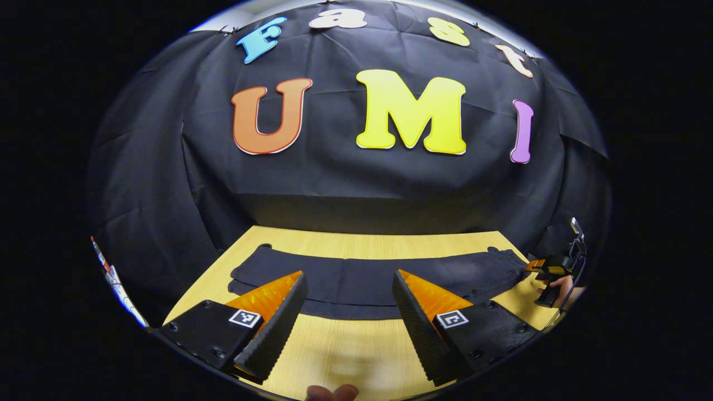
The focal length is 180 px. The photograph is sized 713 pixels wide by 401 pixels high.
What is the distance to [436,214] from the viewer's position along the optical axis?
1.984 ft

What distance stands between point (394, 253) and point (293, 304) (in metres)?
0.498

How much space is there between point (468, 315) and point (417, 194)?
0.527 m

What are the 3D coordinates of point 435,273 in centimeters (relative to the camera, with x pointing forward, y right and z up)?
(43.0, 22.8, -22.5)

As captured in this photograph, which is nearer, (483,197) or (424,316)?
(424,316)

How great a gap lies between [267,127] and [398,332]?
2.450 feet

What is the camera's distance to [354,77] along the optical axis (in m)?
0.409

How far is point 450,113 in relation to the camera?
1.419 ft

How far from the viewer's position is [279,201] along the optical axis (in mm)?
597

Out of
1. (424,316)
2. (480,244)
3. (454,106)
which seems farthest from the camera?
(480,244)

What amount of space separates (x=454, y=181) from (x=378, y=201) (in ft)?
0.892

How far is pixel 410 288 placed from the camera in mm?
113

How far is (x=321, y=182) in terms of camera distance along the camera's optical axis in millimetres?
557

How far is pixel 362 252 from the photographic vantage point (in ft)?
1.866

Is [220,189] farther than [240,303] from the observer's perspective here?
Yes

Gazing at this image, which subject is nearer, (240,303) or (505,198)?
(240,303)

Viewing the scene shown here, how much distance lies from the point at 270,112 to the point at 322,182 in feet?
1.100

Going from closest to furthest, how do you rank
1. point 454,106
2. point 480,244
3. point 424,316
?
1. point 424,316
2. point 454,106
3. point 480,244

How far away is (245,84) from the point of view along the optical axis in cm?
42.6

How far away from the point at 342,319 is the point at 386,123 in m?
0.584

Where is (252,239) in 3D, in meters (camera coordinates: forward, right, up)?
(0.596, -0.398, -0.160)

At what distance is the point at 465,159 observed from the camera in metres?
0.492

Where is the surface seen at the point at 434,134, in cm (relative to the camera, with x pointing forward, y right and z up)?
(46.5, 24.2, 23.8)
